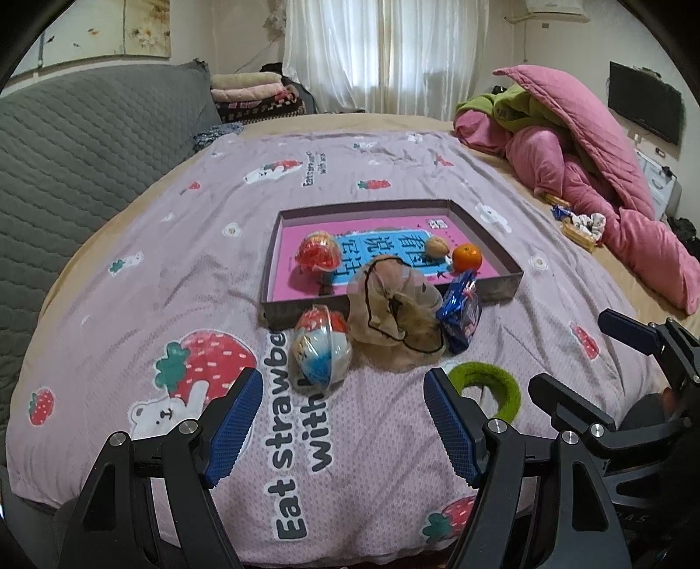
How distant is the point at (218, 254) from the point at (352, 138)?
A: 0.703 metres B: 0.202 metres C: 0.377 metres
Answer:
A
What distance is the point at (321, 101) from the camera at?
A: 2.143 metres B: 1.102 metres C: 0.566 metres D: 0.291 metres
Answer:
A
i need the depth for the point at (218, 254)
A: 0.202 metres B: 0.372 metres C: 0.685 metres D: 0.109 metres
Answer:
B
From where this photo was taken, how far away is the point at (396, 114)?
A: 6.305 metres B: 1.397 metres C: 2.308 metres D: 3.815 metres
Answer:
C
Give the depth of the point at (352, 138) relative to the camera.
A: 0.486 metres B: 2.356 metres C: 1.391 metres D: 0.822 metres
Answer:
D
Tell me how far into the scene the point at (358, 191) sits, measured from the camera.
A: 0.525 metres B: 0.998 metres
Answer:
A
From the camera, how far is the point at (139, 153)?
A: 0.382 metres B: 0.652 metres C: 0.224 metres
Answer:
B
